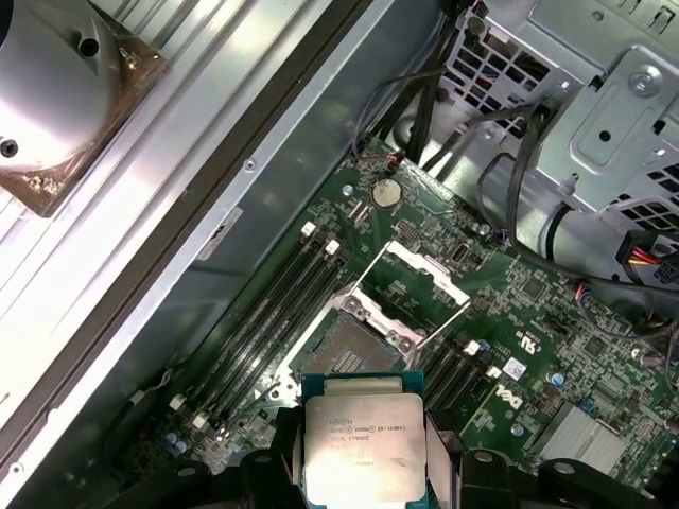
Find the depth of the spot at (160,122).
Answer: Roughly 13.1 inches.
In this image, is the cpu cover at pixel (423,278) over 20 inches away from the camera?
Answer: No.
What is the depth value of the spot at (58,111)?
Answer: Estimated at 11.4 inches.
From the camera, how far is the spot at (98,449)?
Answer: Approximately 9.7 inches.
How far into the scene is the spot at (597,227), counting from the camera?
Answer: Estimated at 12.1 inches.
